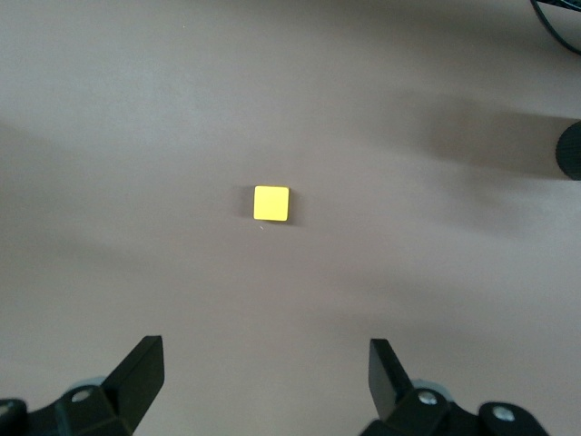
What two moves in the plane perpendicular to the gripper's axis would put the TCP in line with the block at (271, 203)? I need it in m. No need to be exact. left by 0.02 metres, up by 0.04 metres
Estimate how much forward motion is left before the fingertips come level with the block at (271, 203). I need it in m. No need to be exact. 0.35 metres
